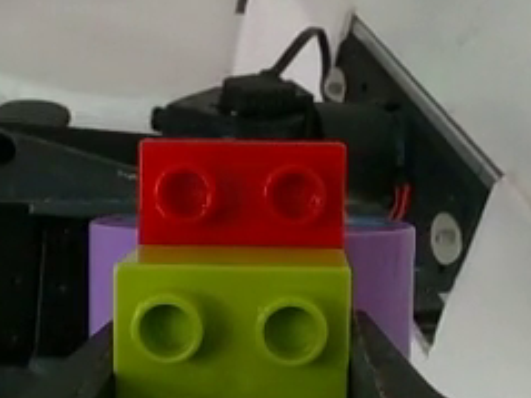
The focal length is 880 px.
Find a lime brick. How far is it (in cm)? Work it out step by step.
Pixel: (236, 387)
Opposite edges: (115, 368), (346, 372)
Size in the image = sqrt((346 - 115)**2 + (372 - 368)**2) = 231 px
Real size ~ 3.1 cm
Distance from the camera = focal length * real size / size in the image = 880 * 3.1 / 231 = 11.8 cm
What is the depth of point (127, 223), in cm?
16.9
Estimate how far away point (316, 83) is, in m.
0.661
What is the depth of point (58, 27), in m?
0.762
